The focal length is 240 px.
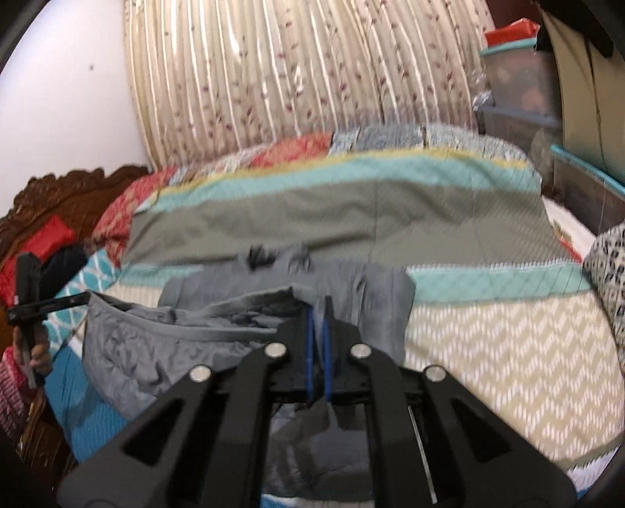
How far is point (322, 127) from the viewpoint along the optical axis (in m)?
1.173

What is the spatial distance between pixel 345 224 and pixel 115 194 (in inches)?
53.91

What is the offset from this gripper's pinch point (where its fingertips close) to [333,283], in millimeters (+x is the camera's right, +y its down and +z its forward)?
(25, 16, 225)

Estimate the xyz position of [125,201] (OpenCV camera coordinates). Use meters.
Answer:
(-0.847, -0.204, 0.811)

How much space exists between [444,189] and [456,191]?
32 millimetres

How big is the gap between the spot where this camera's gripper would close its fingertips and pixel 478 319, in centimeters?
29.1

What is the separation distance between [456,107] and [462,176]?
870 mm

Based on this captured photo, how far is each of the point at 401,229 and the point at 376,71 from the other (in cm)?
94.9

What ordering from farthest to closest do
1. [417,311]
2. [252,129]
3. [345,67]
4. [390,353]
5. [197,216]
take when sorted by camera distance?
[252,129], [345,67], [197,216], [417,311], [390,353]

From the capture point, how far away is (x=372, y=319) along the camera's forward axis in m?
0.290

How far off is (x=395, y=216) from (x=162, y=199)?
33.79 inches

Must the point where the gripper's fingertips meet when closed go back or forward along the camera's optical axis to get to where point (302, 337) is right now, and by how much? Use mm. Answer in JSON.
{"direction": "back", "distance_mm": 39}

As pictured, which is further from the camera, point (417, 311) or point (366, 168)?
point (366, 168)

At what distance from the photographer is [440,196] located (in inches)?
19.43

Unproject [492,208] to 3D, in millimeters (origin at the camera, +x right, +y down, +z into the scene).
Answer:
(423, -93, 459)

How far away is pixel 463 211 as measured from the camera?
1.587ft

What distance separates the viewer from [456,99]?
942 millimetres

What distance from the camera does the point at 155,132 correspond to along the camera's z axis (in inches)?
47.43

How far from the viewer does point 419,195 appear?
50.5cm

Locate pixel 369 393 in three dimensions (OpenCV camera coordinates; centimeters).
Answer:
(1.7, 4.6, 6.5)

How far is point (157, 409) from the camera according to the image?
47 millimetres

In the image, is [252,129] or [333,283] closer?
[333,283]

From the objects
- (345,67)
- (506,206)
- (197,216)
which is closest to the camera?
(506,206)

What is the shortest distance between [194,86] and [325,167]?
116.0 cm

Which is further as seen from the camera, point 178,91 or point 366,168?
point 178,91

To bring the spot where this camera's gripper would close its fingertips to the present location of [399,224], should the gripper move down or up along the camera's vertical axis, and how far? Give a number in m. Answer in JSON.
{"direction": "up", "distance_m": 0.089}

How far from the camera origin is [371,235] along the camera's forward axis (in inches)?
21.04
